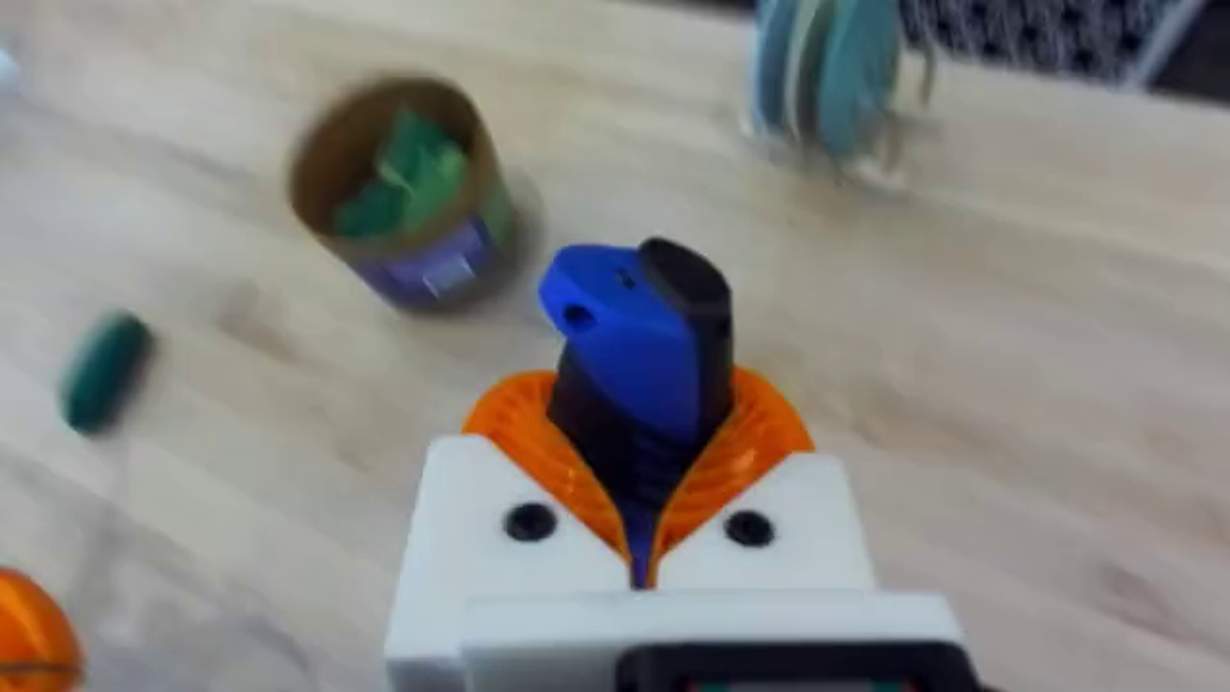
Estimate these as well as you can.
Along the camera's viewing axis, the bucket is forty-five centimetres out.
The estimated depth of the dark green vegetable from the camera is fifty-one centimetres.
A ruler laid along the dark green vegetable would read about nine centimetres.
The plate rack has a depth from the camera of fifty centimetres.
